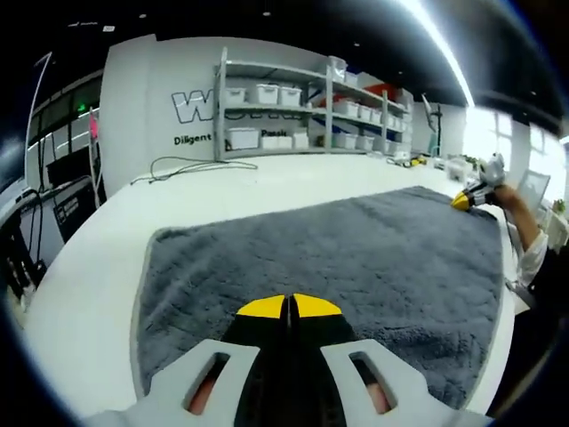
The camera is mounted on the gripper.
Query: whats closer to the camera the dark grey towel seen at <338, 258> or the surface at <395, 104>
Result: the dark grey towel seen at <338, 258>
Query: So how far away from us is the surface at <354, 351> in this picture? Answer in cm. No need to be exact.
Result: 5 cm
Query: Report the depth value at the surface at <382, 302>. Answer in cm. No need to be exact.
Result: 13 cm
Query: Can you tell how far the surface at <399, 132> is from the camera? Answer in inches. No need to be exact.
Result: 139 in
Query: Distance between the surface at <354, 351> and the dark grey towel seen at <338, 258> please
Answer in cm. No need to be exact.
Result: 14 cm
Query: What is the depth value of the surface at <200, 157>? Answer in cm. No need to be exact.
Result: 234 cm
